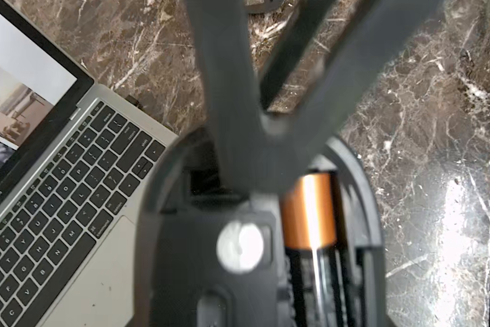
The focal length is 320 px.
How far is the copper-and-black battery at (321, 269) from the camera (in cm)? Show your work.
Actual size ≈ 1.3 cm
Opposite edges: (288, 273), (342, 267)
Apparent size = √((342 - 288)² + (273 - 267)²) = 54 px
Depth = focal length · actual size / apparent size = 320 · 1.3 / 54 = 7.7 cm
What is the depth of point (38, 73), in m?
0.31
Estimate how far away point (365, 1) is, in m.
0.06
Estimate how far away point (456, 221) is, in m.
0.26
